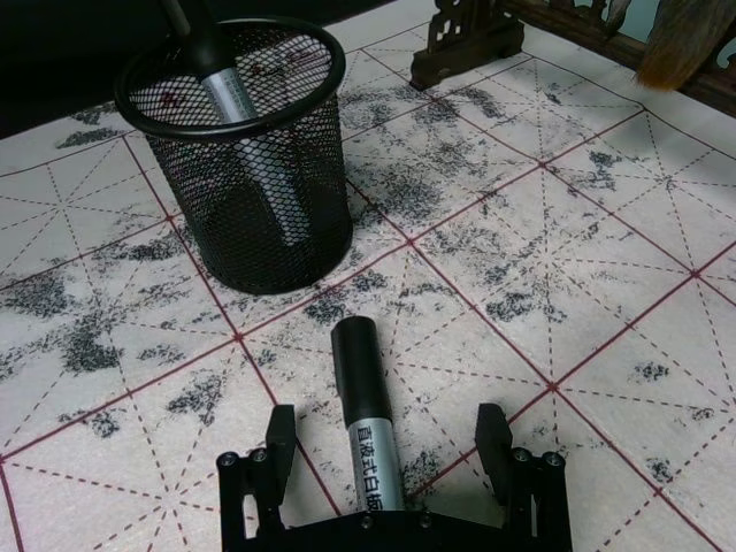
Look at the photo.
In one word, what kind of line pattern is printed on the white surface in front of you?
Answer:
Grid
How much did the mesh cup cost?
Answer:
I can't tell its price from the photo.
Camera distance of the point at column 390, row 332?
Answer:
The depth of the point at column 390, row 332 is 210 mm.
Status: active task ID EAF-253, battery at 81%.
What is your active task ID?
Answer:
It's EAF-253.
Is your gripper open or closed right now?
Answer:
My gripper is open.
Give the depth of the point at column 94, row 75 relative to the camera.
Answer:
The distance between the lens and the point at column 94, row 75 is 370 mm.
